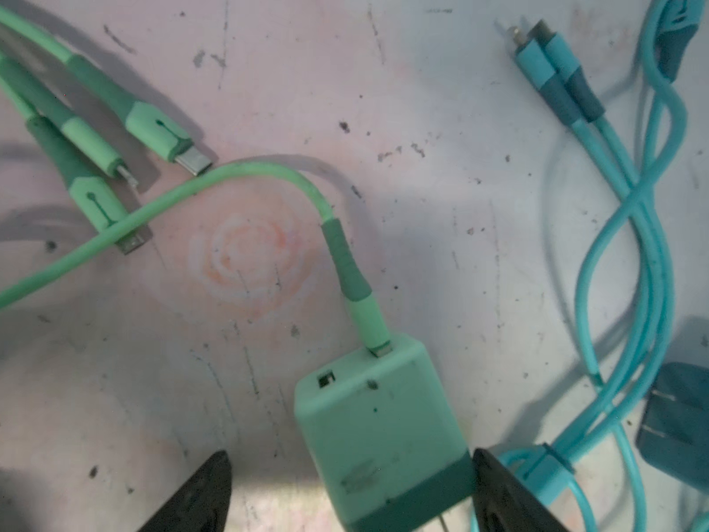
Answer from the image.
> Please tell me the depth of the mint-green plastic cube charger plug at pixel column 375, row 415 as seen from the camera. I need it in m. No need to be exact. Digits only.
0.07
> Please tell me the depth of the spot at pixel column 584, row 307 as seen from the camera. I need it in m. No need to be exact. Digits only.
0.10
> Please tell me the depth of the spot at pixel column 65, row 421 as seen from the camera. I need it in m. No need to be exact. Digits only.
0.08
